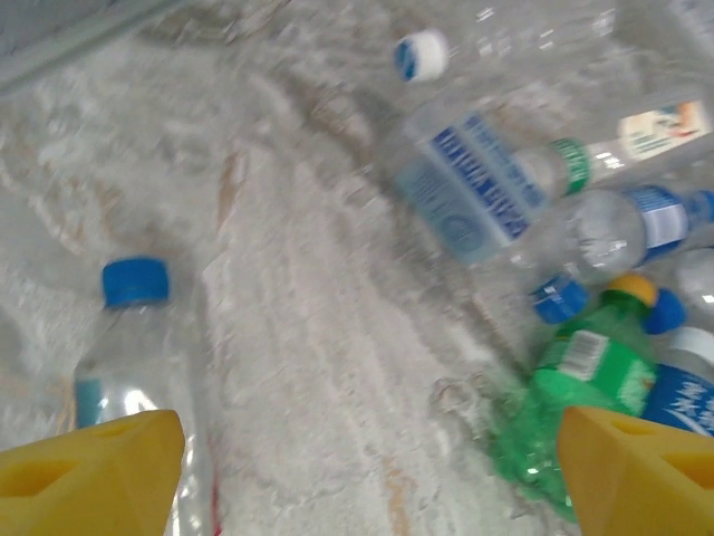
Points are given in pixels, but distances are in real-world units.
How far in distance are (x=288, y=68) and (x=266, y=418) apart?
22.7 centimetres

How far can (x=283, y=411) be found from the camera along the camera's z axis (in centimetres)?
25.4

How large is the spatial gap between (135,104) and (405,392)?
0.244 metres

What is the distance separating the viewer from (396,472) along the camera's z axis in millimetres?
265

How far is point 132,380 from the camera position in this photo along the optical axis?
0.216 meters

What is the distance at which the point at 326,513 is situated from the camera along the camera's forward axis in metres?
0.249

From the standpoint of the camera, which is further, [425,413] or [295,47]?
[295,47]

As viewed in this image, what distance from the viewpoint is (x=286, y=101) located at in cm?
29.3

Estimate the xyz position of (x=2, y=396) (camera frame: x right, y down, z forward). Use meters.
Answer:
(-0.182, 0.065, 0.219)

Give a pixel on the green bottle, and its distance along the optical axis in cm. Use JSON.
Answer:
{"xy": [582, 377], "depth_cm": 25.3}

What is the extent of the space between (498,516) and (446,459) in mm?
50

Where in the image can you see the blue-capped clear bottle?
(136,335)

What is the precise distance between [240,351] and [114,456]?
18.7 cm

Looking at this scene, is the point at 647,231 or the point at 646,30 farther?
the point at 646,30

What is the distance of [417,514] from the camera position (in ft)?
0.864

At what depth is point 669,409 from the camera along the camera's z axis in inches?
10.38

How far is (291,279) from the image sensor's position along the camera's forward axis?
0.270 metres

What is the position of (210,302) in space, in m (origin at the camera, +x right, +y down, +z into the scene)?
(-0.089, 0.019, 0.255)

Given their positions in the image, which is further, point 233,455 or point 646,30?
point 646,30
